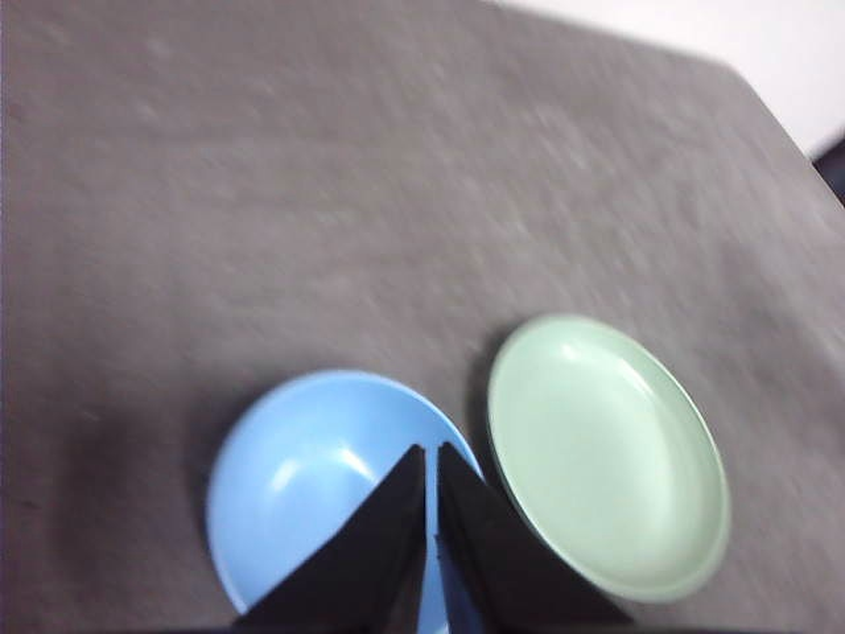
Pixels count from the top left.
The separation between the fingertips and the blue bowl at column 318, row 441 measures 223 mm.
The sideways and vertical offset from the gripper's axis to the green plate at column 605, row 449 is 125 mm to the right and 172 mm down.
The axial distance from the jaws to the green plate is 271 mm.
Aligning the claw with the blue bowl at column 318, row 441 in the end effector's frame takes 64 mm to the left and 110 mm down.
